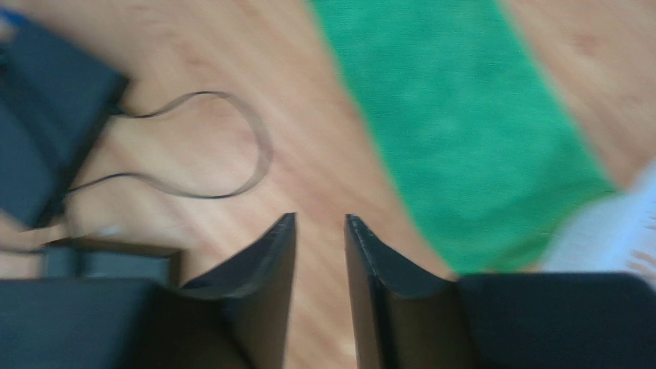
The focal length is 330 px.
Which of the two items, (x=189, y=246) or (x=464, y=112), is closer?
(x=464, y=112)

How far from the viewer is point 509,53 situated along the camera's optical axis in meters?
0.27

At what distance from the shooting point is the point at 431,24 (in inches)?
10.86

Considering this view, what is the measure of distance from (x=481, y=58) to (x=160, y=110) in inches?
11.16

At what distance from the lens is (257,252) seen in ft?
0.32

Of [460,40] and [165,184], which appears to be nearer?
[460,40]

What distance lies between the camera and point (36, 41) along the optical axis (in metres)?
0.28

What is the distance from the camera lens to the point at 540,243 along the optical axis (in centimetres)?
26.8

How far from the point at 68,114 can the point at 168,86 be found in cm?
8.4

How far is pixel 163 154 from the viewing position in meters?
0.30

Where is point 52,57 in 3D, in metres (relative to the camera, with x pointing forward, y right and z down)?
(0.279, -0.231, -0.107)

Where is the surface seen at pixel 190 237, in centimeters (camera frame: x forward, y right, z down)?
(29.5, -11.9, 4.8)

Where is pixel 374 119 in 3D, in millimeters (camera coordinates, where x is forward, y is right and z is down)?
(282, 43, -55)

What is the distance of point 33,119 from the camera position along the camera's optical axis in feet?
0.92

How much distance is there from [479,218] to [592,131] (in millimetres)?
118

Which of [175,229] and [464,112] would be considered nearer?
[464,112]

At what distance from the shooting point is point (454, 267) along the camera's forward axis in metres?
0.28

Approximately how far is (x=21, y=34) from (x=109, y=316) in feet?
1.22

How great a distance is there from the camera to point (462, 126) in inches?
10.82

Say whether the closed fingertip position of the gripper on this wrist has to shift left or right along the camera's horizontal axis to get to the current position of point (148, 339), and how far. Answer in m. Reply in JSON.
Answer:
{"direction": "left", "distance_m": 0.017}

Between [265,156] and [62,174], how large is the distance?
0.17 m

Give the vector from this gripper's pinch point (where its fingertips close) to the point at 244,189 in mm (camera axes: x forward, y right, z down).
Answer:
(143, -69, -12)

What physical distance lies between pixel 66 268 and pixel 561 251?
401 millimetres

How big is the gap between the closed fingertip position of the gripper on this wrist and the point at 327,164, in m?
0.14

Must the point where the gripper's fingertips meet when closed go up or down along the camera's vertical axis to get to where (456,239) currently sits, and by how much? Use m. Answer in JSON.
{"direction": "down", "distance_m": 0.030}
